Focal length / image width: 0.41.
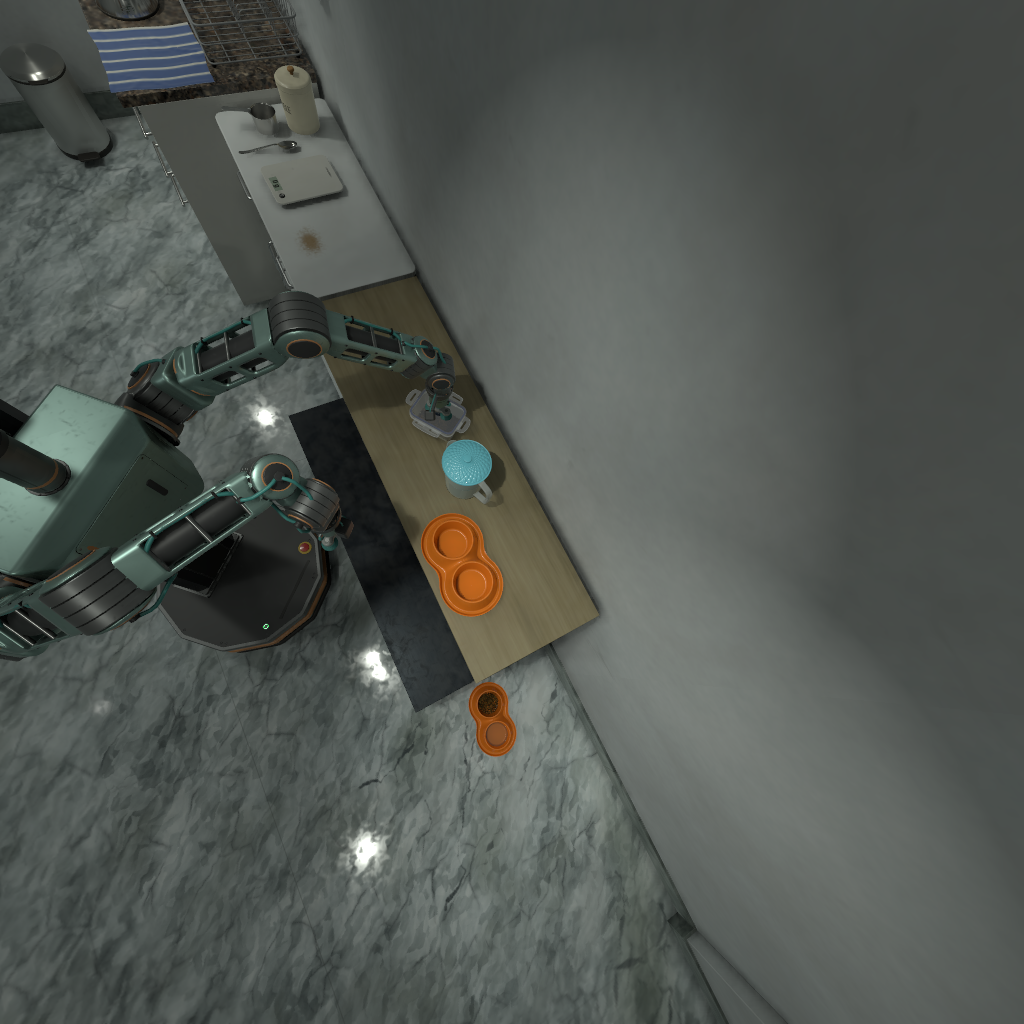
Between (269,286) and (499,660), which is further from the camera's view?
(269,286)

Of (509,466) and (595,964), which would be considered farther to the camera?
(595,964)

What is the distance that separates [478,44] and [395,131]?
573 millimetres

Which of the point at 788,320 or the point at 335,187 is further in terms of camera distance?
the point at 335,187

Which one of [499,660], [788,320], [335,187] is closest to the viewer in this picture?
[788,320]

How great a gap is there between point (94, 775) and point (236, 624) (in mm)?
744

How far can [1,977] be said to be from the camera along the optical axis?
1434mm

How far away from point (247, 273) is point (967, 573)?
267.2 centimetres

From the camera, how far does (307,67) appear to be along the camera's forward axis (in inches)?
63.03

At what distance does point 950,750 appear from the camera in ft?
1.643

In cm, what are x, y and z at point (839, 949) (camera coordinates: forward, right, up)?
(86.4, 62.1, -82.9)

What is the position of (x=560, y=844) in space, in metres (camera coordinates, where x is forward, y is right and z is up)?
(1.792, 0.191, -1.306)

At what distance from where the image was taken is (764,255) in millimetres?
465

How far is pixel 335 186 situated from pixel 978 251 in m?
1.740

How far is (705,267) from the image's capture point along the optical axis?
53.2 cm

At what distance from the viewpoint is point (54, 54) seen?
6.943ft

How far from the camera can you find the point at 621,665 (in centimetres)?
128.7

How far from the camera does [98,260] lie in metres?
2.240

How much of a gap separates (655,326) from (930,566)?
1.392 feet

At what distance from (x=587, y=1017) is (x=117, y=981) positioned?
158.4cm

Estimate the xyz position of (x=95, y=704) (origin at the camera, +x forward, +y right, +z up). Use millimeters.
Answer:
(1689, -1543, -713)

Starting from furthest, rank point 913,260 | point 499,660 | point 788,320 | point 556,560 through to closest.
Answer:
point 556,560 > point 499,660 > point 788,320 > point 913,260

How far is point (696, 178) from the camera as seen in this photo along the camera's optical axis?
49.8 cm
